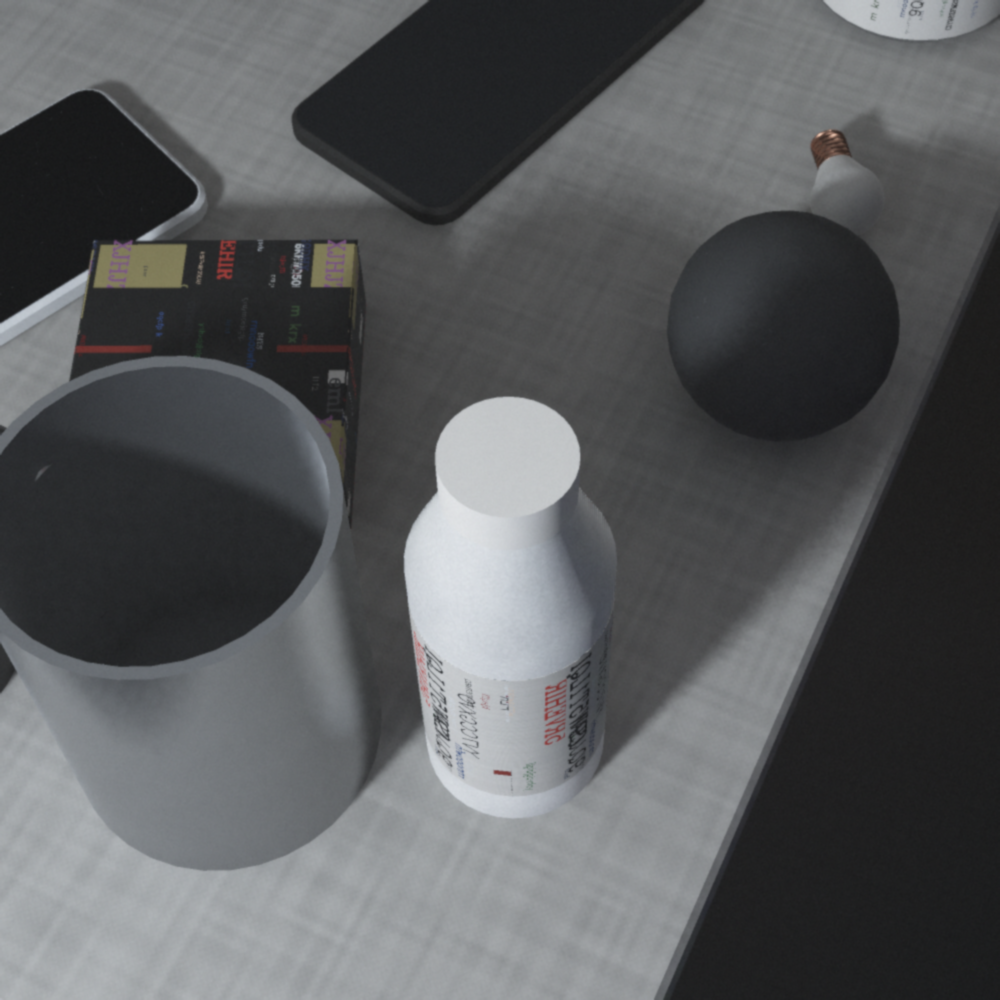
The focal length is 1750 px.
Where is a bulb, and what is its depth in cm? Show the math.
Location: (844, 185)
Opposite edges: (815, 182), (879, 182)
Apparent span = 879 − 815 = 64 px
Physical span ≈ 2.0 cm
Depth = focal length × physical span ÷ apparent span = 1750 × 2.0 ÷ 64 = 54.7 cm
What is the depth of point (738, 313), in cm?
48.1
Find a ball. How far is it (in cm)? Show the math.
Location: (783, 325)
Opposite edges: (732, 429), (835, 222)
Apparent span = √((835 − 732)² + (429 − 222)²) = 231 px
Physical span ≈ 6.5 cm
Depth = focal length × physical span ÷ apparent span = 1750 × 6.5 ÷ 231 = 49.2 cm
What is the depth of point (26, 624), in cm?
42.5
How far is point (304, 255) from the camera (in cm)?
52.8
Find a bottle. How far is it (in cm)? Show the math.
Location: (511, 611)
Opposite edges: (409, 607), (613, 607)
Apparent span = 613 − 409 = 204 px
Physical span ≈ 4.6 cm
Depth = focal length × physical span ÷ apparent span = 1750 × 4.6 ÷ 204 = 39.5 cm
